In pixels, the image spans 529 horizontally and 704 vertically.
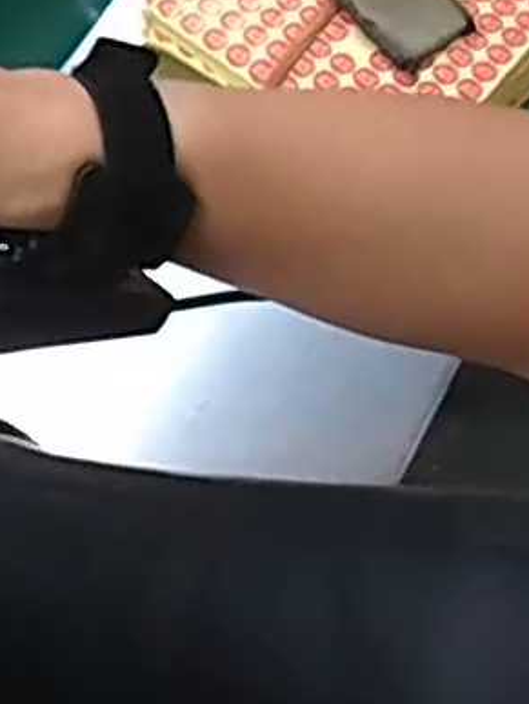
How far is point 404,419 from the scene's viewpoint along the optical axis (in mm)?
521

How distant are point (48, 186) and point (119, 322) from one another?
0.260ft

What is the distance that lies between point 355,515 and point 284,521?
13 millimetres

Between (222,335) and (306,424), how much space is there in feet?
0.185

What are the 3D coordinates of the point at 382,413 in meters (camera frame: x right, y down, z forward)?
(0.053, 0.028, 0.520)

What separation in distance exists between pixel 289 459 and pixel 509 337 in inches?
5.92

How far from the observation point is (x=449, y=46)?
58.4 cm

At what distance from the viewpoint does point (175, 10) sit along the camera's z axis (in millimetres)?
573

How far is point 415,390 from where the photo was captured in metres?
0.516

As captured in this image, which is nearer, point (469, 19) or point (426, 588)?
point (426, 588)

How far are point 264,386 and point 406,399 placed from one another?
0.210 feet

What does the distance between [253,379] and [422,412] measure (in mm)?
78

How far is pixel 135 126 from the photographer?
0.316 meters

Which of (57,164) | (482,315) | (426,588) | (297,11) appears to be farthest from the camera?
(297,11)

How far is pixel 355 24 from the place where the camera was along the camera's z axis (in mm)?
576

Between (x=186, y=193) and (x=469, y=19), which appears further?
(x=469, y=19)

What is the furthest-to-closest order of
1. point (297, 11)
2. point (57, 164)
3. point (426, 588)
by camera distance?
point (297, 11)
point (57, 164)
point (426, 588)

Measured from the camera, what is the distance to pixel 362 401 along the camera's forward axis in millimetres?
518

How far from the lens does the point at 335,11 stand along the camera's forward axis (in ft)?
1.907

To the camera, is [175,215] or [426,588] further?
[175,215]

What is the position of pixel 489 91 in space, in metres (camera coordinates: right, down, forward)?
(0.110, -0.128, 0.582)

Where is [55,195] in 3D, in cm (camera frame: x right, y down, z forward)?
(-5.6, -4.2, 30.6)

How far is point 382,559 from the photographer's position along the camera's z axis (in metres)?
0.135
